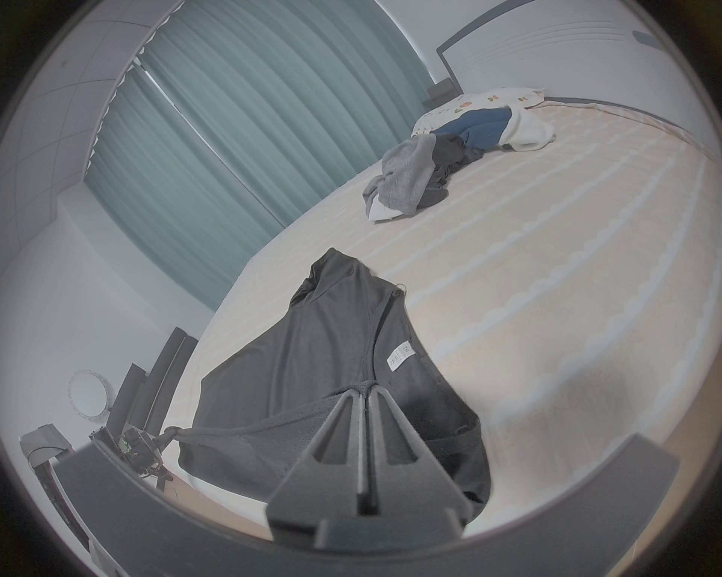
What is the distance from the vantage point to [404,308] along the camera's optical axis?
23.7 cm

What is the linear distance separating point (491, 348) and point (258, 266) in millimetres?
1143

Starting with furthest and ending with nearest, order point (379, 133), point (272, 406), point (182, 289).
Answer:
1. point (182, 289)
2. point (379, 133)
3. point (272, 406)

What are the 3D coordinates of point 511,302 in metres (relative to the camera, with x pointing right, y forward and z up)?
(0.146, 0.160, -0.014)

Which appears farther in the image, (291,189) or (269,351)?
(291,189)

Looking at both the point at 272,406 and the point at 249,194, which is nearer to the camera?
the point at 272,406

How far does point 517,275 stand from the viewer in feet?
0.561

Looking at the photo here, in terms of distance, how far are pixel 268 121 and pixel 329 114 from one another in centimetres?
46.0

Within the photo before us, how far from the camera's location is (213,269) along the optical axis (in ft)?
6.270

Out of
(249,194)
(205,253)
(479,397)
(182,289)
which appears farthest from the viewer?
(182,289)

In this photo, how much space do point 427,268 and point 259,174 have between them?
5.548 ft

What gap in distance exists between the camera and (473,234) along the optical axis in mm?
246

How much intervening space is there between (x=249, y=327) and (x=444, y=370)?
0.523 metres

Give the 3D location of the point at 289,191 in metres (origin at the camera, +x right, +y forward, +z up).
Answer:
(-0.593, 1.466, 0.804)

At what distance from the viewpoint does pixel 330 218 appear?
734mm

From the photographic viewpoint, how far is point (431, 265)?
25.8 centimetres

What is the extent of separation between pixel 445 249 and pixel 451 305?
98mm

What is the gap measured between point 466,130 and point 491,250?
1.208ft

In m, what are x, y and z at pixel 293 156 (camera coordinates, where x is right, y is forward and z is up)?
(-0.525, 1.293, 1.023)

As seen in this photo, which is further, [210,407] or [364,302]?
[210,407]

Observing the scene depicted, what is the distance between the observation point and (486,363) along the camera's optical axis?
0.143 metres

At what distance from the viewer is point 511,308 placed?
15.6cm

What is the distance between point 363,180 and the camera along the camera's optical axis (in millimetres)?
896
